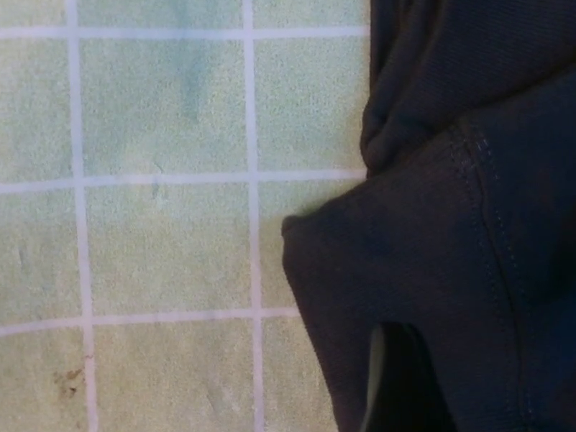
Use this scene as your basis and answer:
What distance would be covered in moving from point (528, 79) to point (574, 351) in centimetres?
7.5

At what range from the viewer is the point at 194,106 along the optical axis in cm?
17.8

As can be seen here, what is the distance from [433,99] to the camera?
7.02 inches

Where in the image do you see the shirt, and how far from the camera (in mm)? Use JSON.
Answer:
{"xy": [532, 158], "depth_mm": 169}

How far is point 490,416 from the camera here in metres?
0.173

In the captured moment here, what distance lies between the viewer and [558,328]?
17.0 cm

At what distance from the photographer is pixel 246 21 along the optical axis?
177 mm

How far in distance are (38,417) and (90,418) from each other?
14mm

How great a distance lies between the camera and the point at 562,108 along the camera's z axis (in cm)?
17.2

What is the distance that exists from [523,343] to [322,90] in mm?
86

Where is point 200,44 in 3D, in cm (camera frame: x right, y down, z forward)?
(-2.4, -4.6, 17.4)

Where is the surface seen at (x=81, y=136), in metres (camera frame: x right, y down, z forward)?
(-0.054, -0.021, 0.169)

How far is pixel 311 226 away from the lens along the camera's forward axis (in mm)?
178

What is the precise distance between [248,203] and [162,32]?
0.168 feet

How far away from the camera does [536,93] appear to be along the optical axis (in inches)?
6.80
